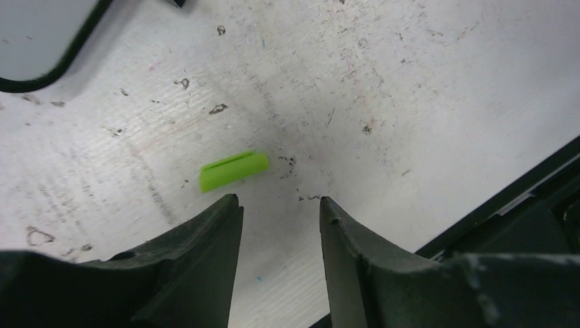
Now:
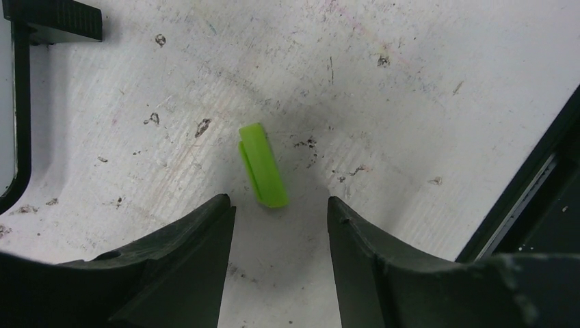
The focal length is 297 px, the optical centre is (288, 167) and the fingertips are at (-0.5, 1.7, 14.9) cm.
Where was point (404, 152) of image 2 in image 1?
[351, 200]
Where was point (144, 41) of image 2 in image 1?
[208, 24]
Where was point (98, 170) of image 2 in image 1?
[115, 98]
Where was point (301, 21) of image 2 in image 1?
[326, 73]
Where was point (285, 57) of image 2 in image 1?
[303, 92]
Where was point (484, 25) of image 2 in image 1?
[438, 140]
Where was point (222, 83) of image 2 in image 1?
[250, 85]
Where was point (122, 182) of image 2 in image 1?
[130, 118]
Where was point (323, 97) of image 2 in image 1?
[316, 133]
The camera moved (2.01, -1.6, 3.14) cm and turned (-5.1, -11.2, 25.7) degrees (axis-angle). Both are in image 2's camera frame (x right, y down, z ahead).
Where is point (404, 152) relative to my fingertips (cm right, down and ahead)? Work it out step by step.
Same point in image 1: (351, 200)
Lens distortion: small
Without the rotation = (351, 200) rotated by (5.1, 11.2, -25.7) degrees = (416, 130)
Parallax in y = 130 − 152 = -22 px
Pixels from centre = 130 − 167 = -37 px
Depth = (focal length × move down − pixels from centre × move ahead) ÷ parallax = (297 × (-1.6) − (-37) × 3.14) ÷ (-22) = (-475.2 − (-116.18)) ÷ (-22) = -359.02 ÷ (-22) = 16.3 cm
Right of the camera = (x − centre x) × depth ÷ focal length = (404 − 288) × 16.3 ÷ 297 = 6.4 cm
Down from the camera = (y − centre y) × depth ÷ focal length = (152 − 167) × 16.3 ÷ 297 = -0.8 cm
From the fingertips = (right, down, depth) − fingertips = (6.4, -0.8, 16.3) − (-0.5, 1.7, 14.9) = (6.9, -2.5, 1.4) cm
Between the fingers? no
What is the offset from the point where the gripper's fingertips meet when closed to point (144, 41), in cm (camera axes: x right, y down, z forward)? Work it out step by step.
Same point in image 1: (208, 24)
Lens distortion: small
Without the rotation = (208, 24) rotated by (5.1, 11.2, -25.7) degrees = (206, 36)
Parallax in x = 206 − 144 = 62 px
Pixels from centre = 206 − 288 = -82 px
Depth = (focal length × move right − pixels from centre × move ahead) ÷ parallax = (297 × 2.01 − (-82) × 3.14) ÷ 62 = (596.97 − (-257.48)) ÷ 62 = 854.45 ÷ 62 = 13.8 cm
Right of the camera = (x − centre x) × depth ÷ focal length = (144 − 288) × 13.8 ÷ 297 = -6.7 cm
Down from the camera = (y − centre y) × depth ÷ focal length = (41 − 167) × 13.8 ÷ 297 = -5.9 cm
From the fingertips = (right, down, depth) − fingertips = (-6.7, -5.9, 13.8) − (-0.5, 1.7, 14.9) = (-6.2, -7.6, -1.1) cm
Between the fingers? no
